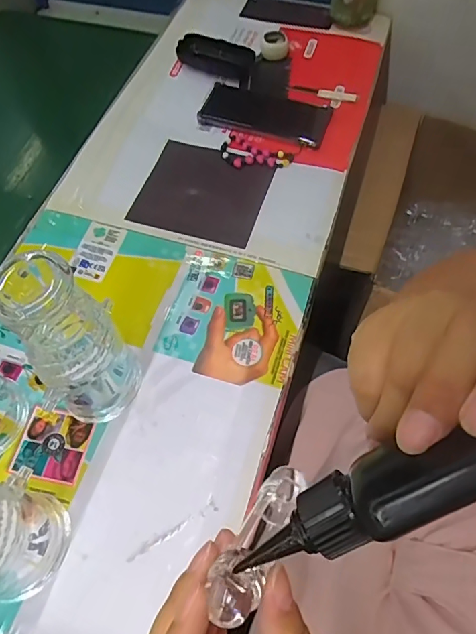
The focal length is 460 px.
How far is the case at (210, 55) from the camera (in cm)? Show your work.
Endpoints: (177, 44), (252, 68)
Actual span ≈ 11.3 cm
Span in pixels = √((252 − 177)² + (68 − 44)²) = 79 px
Distance from the camera = focal length × actual span / span in pixels = 460 × 11.3 / 79 = 65.8 cm
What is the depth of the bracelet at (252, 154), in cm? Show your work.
Endpoints: (222, 143), (287, 165)
Actual span ≈ 8.6 cm
Span in pixels = √((287 − 222)² + (165 − 143)²) = 69 px
Distance from the camera = focal length × actual span / span in pixels = 460 × 8.6 / 69 = 57.3 cm
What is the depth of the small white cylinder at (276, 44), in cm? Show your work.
Endpoints: (274, 31), (274, 61)
Actual span ≈ 4.5 cm
Span in pixels = 61 − 31 = 30 px
Distance from the camera = focal length × actual span / span in pixels = 460 × 4.5 / 30 = 69.0 cm
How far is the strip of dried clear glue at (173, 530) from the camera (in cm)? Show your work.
Endpoints: (128, 562), (214, 502)
Actual span ≈ 8.6 cm
Span in pixels = √((214 − 128)² + (562 − 502)²) = 105 px
Distance from the camera = focal length × actual span / span in pixels = 460 × 8.6 / 105 = 37.7 cm
